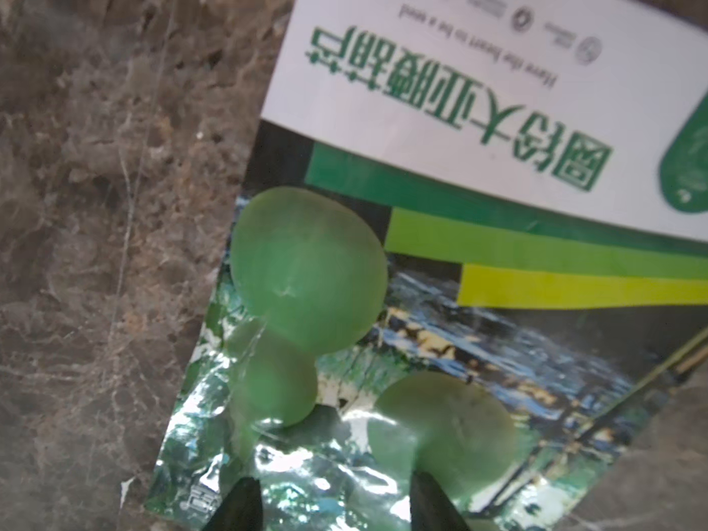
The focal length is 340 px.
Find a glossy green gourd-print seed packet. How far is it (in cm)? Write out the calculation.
Position in the image: (525, 203)
Edges: (231, 232), (689, 371)
Apparent size = √((689 - 231)² + (371 - 232)²) = 479 px
True size ≈ 11.8 cm
Distance from the camera = focal length × true size / apparent size = 340 × 11.8 / 479 = 8.4 cm
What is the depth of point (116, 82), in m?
0.092
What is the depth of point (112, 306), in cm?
11.2
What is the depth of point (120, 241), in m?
0.105
